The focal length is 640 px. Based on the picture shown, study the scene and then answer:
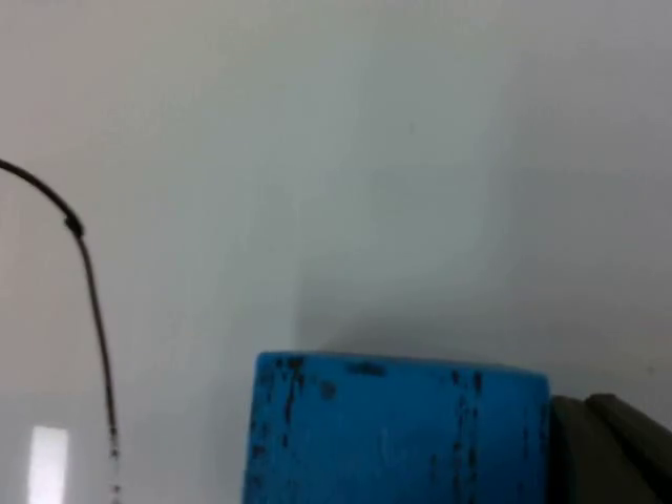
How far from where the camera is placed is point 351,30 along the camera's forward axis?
182mm

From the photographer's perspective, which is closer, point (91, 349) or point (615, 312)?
point (615, 312)

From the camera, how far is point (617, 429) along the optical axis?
0.102m

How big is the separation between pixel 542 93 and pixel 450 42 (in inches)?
1.13

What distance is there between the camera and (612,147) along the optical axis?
0.164 meters

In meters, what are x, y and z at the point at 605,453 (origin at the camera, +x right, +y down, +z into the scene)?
(0.039, 0.027, 0.094)

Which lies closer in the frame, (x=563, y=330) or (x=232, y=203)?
(x=563, y=330)

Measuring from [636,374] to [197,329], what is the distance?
0.112 metres

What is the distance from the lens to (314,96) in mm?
181

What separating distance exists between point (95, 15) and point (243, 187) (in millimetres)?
74

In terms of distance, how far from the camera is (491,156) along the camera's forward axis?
169 millimetres

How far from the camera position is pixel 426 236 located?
169 mm

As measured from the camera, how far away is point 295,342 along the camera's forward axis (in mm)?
170

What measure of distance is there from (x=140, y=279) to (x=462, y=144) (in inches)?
3.79

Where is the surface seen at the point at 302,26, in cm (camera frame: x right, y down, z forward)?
(-0.9, -7.0, 18.5)

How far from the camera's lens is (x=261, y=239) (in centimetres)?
17.6

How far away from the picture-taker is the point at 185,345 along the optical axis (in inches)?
6.90

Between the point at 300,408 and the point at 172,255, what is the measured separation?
82mm

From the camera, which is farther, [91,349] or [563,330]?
[91,349]

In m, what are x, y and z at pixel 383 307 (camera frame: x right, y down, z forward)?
(0.013, 0.010, 0.168)

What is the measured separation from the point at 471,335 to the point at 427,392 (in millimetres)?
55
